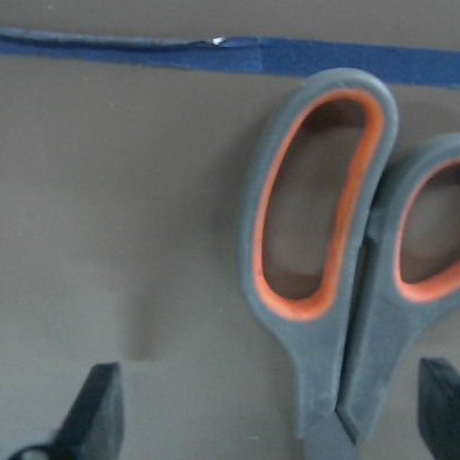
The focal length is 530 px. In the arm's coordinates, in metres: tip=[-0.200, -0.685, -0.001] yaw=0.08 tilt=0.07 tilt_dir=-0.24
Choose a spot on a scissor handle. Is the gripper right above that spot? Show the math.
Scissor handle: pixel (310, 325)
Spot straight below the gripper: (267, 378)
Offset right in the image ≈ 0.012 m
Offset up in the image ≈ 0.017 m
Image right, in the arm's axes = (cos(yaw), sin(yaw)) = (cos(0.08), sin(0.08)) = (0.997, 0.080)
Image up, in the arm's axes = (-sin(yaw), cos(yaw)) = (-0.080, 0.997)
Move = offset right · image right + offset up · image up = 0.012 · (0.997, 0.080) + 0.017 · (-0.080, 0.997) = (0.011, 0.018) m
Goal = tip + move = (-0.200, -0.685) + (0.011, 0.018) = (-0.189, -0.667) m
Distance to move = √(0.011² + 0.018²) = 0.021 m
Lined up (within 0.02 m)? 0.021 ≥ 0.02, so no
